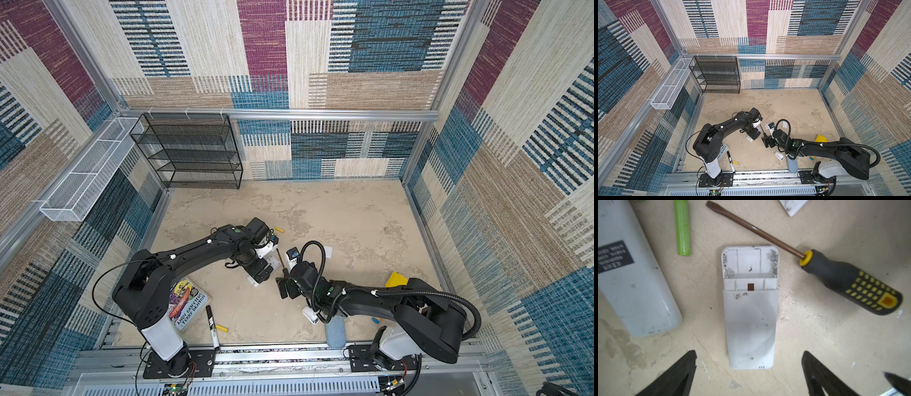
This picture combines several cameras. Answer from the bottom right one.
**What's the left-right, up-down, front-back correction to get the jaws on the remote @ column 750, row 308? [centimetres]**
0.3 right, 2.8 up, 2.9 forward

